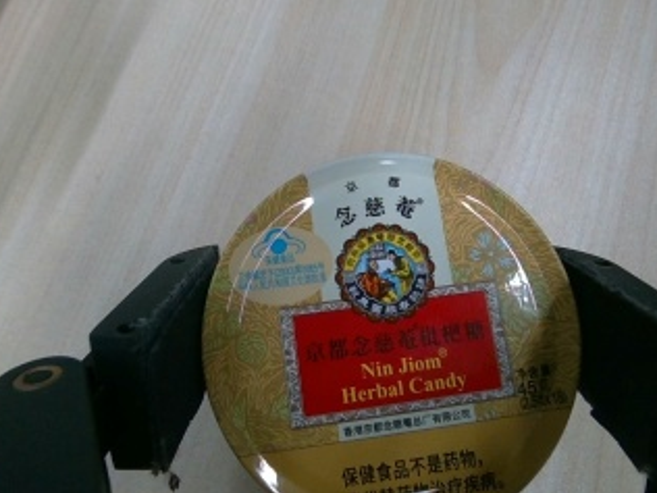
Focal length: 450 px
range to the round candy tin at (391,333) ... 8 cm.
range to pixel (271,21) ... 14 cm.
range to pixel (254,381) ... 8 cm.
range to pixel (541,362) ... 8 cm.
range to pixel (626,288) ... 8 cm.
